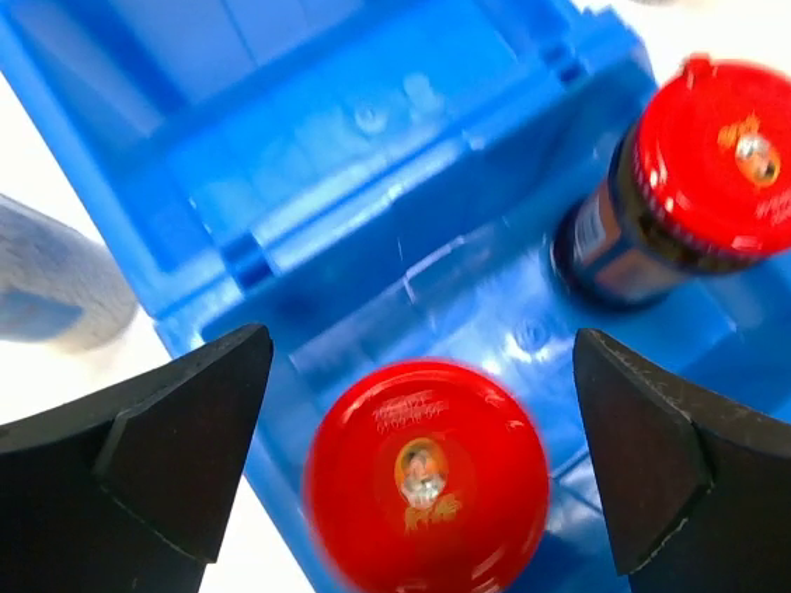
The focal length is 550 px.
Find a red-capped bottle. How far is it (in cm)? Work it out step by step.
Location: (724, 180)
Endpoints: (624, 139), (776, 252)
Apparent size = sqrt((776 - 624)^2 + (252 - 139)^2) = 189 px
Real size: about 5.8 cm
Depth = focal length * real size / apparent size = 550 * 5.8 / 189 = 16.9 cm
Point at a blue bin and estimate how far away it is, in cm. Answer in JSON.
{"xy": [331, 139], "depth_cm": 31.5}
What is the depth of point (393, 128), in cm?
31.7
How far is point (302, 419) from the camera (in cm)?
23.1
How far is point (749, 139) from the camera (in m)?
0.169
